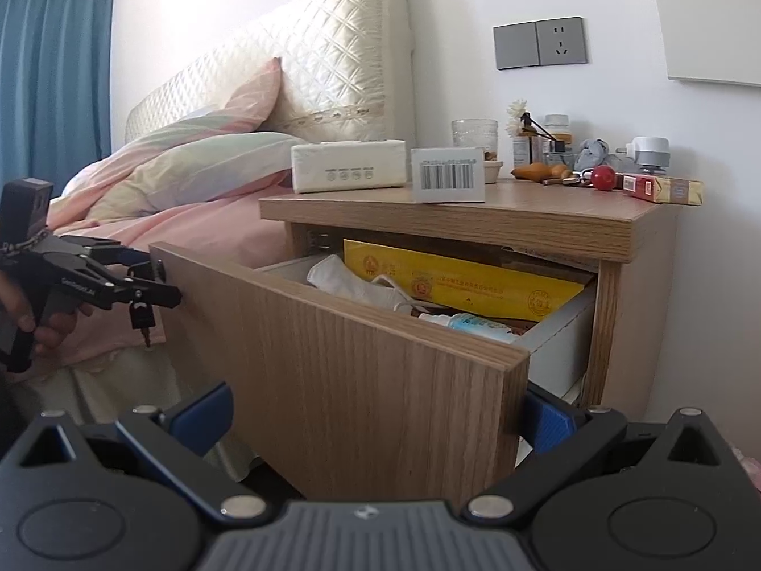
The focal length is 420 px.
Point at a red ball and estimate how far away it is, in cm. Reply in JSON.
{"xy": [603, 178], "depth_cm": 40.1}
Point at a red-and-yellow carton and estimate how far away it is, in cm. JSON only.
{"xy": [663, 189], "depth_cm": 28.0}
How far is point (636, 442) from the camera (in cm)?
7.5
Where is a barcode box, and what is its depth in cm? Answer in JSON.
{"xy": [450, 175], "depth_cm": 28.3}
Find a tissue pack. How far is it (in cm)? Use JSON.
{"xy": [350, 165], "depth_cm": 48.2}
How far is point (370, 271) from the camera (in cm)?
43.8
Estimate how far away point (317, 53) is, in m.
0.784
